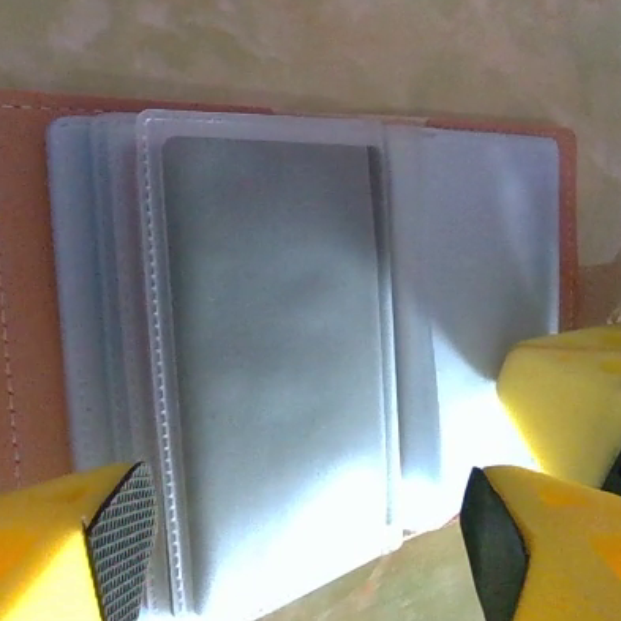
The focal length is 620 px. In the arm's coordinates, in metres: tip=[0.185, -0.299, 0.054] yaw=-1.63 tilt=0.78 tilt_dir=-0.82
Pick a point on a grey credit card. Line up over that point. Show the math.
Grey credit card: pixel (272, 343)
Where the gripper would land: (237, 425)
Error right in the image ≈ 0.007 m
Error up in the image ≈ 0.015 m
Image right, in the arm's axes = (cos(yaw), sin(yaw)) = (cos(-1.63), sin(-1.63)) = (-0.059, -0.998)
Image up, in the arm's axes = (-sin(yaw), cos(yaw)) = (0.998, -0.059)
Move = error right * image right + error up * image up = 0.007 * (-0.059, -0.998) + 0.015 * (0.998, -0.059) = (0.015, -0.008) m
Goal = tip + move = (0.185, -0.299) + (0.015, -0.008) = (0.200, -0.307) m
Distance to move = sqrt(0.015^2 + (-0.008)^2) = 0.017 m
Lined up to begin with (within 0.02 m)? 0.017 < 0.02, so yes
